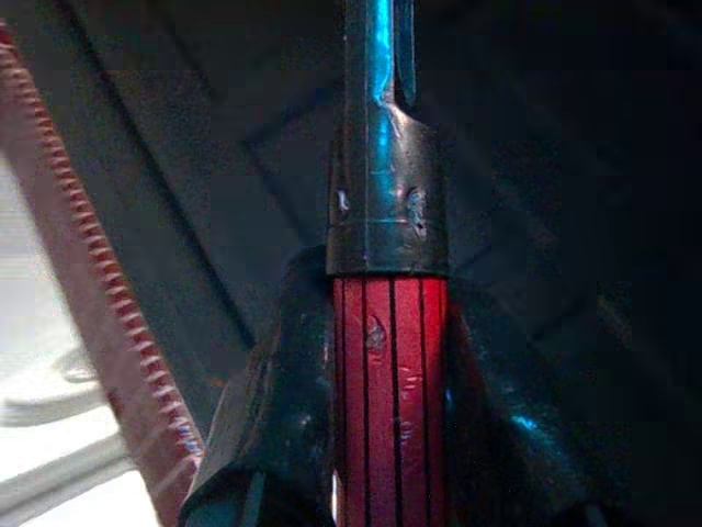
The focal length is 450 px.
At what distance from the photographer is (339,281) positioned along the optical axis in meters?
0.073

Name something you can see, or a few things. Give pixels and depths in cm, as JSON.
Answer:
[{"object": "red dustpan handle", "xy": [388, 395], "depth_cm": 6.9}]

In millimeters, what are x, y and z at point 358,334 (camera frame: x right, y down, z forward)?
(1, 11, 71)

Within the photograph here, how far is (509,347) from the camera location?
0.217 feet

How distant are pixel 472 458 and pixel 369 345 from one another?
0.022 m

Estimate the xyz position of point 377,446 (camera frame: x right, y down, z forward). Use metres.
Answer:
(0.004, 0.028, 0.069)

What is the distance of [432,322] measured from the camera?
0.232ft

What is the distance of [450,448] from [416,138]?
0.166 ft

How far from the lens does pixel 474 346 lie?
6.5 centimetres

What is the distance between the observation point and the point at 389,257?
0.226 ft

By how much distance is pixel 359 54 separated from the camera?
76 mm

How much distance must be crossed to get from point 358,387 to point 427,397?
11mm

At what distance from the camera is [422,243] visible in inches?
2.78

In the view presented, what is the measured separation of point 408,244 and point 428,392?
2.3 cm

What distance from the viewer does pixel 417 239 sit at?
0.231 feet
